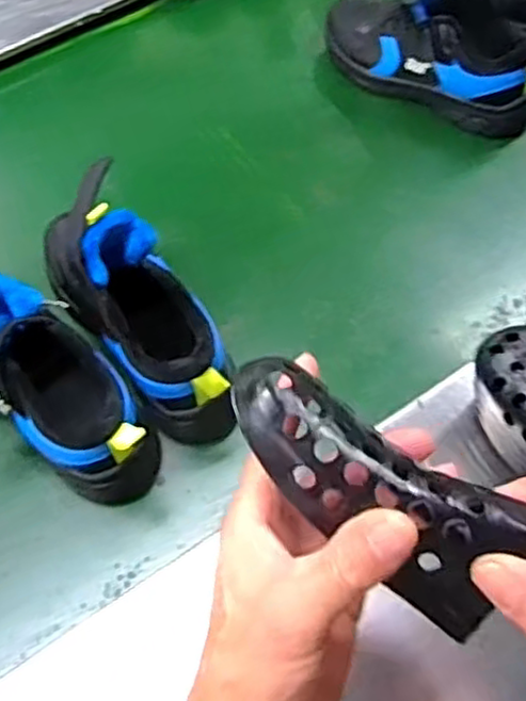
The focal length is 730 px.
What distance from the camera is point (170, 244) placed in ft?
2.149

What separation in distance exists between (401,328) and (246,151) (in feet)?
0.810

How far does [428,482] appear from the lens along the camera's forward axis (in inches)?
12.28

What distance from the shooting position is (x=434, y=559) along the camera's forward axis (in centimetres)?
30.7

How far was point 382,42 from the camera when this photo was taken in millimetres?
737

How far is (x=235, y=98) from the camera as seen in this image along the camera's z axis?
0.786m

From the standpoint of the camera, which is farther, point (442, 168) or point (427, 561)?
point (442, 168)

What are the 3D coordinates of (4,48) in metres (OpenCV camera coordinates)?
(-0.289, -0.339, 0.765)

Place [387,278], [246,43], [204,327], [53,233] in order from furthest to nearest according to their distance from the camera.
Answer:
[246,43], [387,278], [53,233], [204,327]

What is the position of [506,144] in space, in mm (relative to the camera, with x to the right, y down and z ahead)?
(242, -208, 739)

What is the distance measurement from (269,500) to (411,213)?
0.434 metres

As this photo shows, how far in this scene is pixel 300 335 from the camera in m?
0.625

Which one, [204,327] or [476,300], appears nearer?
[204,327]

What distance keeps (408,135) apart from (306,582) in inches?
21.94

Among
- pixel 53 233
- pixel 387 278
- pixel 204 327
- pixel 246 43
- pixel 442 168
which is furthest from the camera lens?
pixel 246 43

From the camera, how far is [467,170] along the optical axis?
0.725m

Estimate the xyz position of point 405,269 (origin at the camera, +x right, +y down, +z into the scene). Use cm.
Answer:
(12.7, -7.5, 66.7)

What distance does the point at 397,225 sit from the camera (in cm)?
69.3

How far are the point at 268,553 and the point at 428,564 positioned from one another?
2.60 inches

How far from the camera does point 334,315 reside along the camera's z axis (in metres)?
0.639

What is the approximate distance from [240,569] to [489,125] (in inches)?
22.42

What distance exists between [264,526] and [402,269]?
15.22 inches
